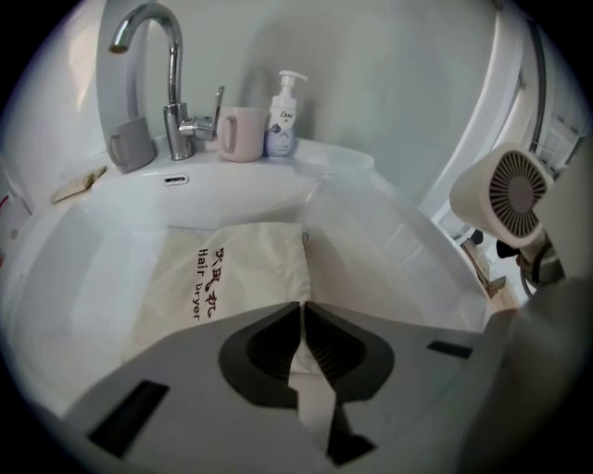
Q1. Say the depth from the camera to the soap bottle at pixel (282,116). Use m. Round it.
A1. 0.21

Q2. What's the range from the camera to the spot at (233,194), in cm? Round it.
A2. 25

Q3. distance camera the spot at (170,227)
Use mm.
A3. 235

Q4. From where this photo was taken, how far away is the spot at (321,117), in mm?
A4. 372

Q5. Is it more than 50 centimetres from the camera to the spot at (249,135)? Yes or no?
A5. No.

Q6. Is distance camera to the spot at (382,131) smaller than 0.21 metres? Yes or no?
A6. No.

